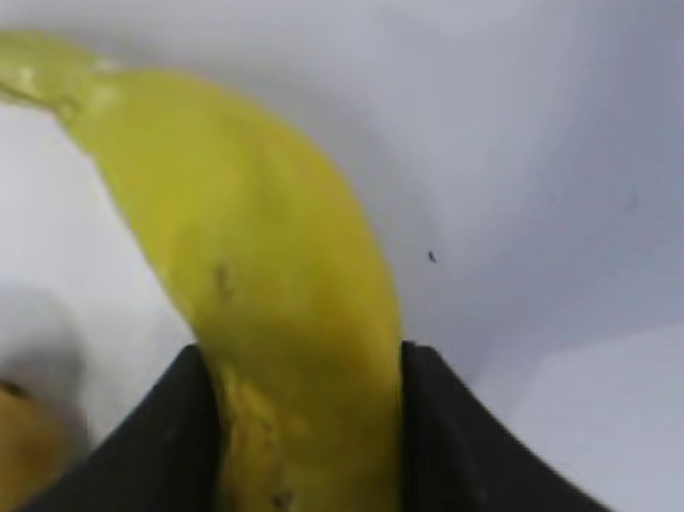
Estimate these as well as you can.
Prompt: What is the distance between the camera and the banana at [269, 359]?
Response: 10 cm

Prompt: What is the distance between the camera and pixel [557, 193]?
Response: 13 cm

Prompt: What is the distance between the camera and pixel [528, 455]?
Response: 8 cm

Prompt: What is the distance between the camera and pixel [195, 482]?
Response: 9 cm

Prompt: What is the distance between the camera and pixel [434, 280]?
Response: 14 cm

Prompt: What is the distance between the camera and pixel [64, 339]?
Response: 14 cm

